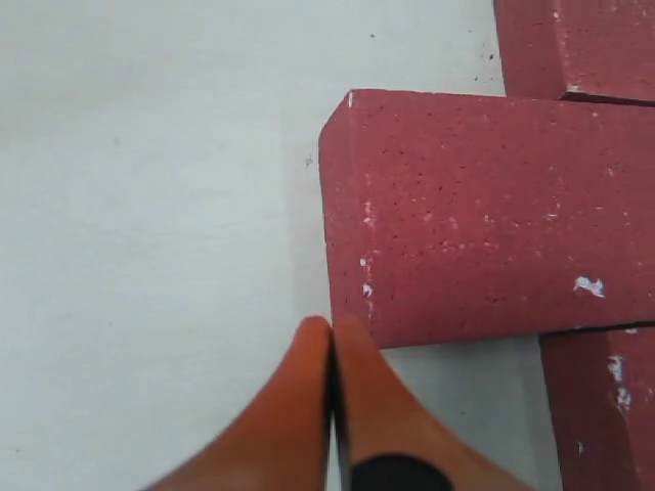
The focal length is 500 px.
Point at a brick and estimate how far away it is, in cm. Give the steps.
Position in the image: (472, 207)
Opposite edges: (487, 97), (487, 337)
Size in the image = 337 − 97 = 240 px
True size ≈ 11.9 cm
Depth = focal length × true size ÷ size in the image = 500 × 11.9 ÷ 240 = 24.8 cm
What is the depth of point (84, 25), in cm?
25.2
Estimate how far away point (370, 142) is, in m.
0.23
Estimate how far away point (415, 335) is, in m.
0.21
